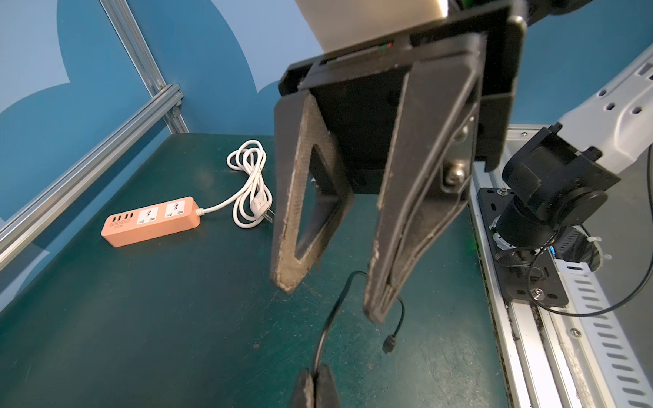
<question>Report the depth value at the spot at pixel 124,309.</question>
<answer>32.9 cm.</answer>
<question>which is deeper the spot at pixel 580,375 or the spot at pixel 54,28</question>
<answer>The spot at pixel 54,28.</answer>
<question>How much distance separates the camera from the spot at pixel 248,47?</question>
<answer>53.7 cm.</answer>
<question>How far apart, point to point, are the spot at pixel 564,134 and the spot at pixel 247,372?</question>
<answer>42.9 cm.</answer>
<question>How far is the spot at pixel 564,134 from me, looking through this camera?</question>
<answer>28.5 cm.</answer>
